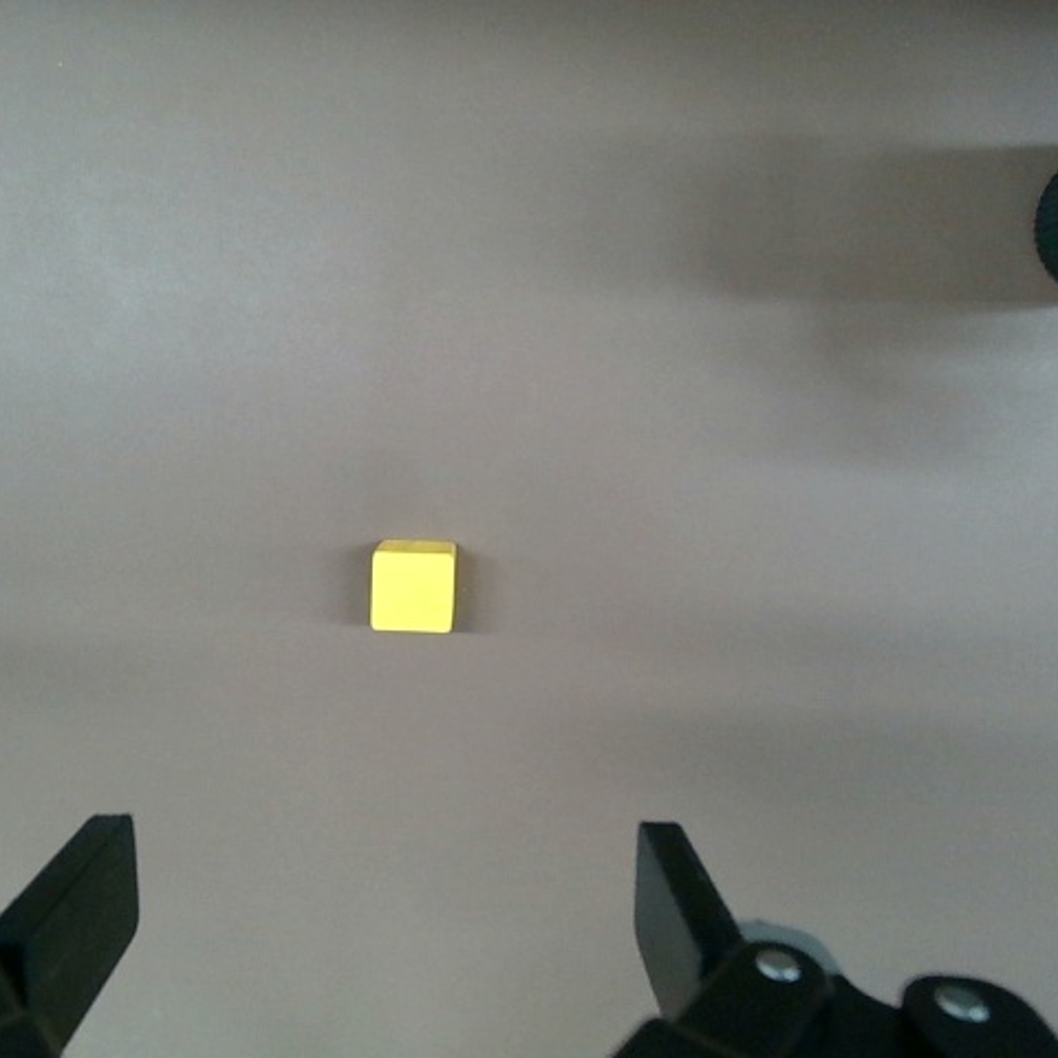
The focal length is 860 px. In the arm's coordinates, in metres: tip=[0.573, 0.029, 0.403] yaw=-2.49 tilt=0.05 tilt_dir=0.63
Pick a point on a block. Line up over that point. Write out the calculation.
Block: at (413, 587)
Spot straight below the gripper: (455, 563)
Error right in the picture ≈ -0.025 m
Error up in the picture ≈ -0.013 m
Picture right, in the arm's axes = (cos(yaw), sin(yaw)) = (cos(-2.49), sin(-2.49)) = (-0.795, -0.606)
Picture up, in the arm's axes = (-sin(yaw), cos(yaw)) = (0.606, -0.795)
Move = error right × picture right + error up × picture up = -0.025 × (-0.795, -0.606) + (-0.013) × (0.606, -0.795) = (0.012, 0.025) m
New position = tip + move = (0.573, 0.029) + (0.012, 0.025) = (0.585, 0.054) m
Length of the move = √(0.012² + 0.025²) = 0.028 m
Lined up already (within 0.02 m)? 0.028 ≥ 0.02, so no
